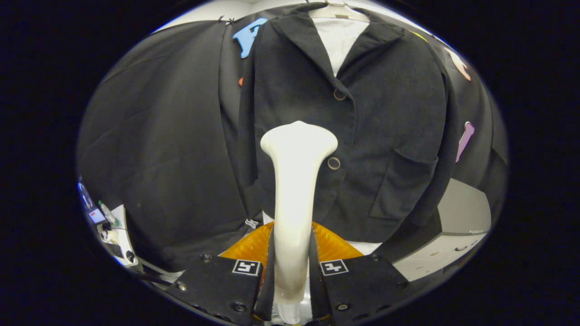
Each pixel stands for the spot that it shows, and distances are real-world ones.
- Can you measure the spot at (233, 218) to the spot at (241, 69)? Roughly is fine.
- 1298 mm
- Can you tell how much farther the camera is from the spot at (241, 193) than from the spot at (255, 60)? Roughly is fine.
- 908 mm
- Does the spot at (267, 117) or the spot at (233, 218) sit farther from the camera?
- the spot at (233, 218)
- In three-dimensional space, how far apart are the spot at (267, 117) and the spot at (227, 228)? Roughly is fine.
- 1278 mm
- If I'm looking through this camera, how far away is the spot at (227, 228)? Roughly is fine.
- 1112 mm
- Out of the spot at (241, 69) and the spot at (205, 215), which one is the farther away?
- the spot at (205, 215)
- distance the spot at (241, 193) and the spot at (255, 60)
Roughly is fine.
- 1104 mm
